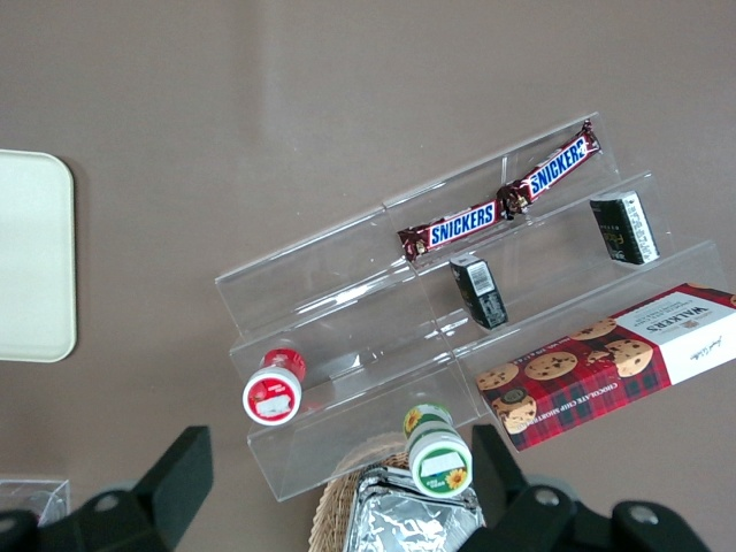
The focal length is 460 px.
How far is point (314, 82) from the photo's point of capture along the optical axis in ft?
1.798

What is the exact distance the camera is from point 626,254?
487 millimetres

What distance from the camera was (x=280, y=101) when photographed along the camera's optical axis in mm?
549

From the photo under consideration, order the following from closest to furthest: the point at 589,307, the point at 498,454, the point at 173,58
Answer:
the point at 498,454
the point at 589,307
the point at 173,58

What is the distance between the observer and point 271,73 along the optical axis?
0.545m

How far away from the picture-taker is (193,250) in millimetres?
564

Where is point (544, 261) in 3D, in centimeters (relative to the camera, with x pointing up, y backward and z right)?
(1.4, -59.2, 22.0)

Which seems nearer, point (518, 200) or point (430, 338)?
point (518, 200)

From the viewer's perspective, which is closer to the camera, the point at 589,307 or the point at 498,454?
the point at 498,454

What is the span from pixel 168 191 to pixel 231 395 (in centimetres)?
26.7

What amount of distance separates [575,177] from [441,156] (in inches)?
6.68

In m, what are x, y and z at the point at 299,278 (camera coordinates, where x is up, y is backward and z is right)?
(-0.008, -0.573, -0.095)

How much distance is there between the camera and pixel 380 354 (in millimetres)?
591

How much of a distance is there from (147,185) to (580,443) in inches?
25.53

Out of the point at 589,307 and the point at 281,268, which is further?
the point at 281,268

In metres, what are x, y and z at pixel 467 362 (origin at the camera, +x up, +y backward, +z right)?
(-0.089, -0.450, 0.091)

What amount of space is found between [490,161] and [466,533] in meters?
0.457

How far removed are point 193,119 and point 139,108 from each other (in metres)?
0.063

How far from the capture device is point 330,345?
0.589 metres

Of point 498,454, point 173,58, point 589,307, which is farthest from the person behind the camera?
point 173,58

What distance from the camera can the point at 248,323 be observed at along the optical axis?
577mm

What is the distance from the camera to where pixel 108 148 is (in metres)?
0.546

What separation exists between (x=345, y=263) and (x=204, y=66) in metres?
0.287
